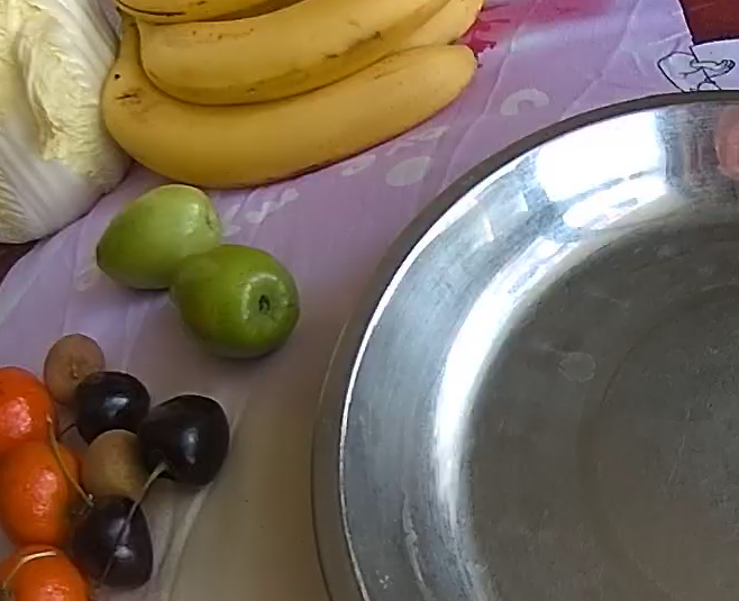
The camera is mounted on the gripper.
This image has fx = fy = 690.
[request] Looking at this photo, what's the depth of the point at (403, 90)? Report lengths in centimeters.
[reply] The depth is 28.6 centimeters.
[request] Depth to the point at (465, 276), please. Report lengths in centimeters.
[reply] Around 19.9 centimeters.
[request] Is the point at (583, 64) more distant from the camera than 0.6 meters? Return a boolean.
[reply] false
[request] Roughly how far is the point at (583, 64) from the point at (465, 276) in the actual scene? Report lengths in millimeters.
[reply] Straight line: 149 millimeters.
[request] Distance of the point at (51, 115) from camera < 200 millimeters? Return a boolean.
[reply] false
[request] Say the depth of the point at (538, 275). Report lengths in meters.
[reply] Close to 0.206 meters.
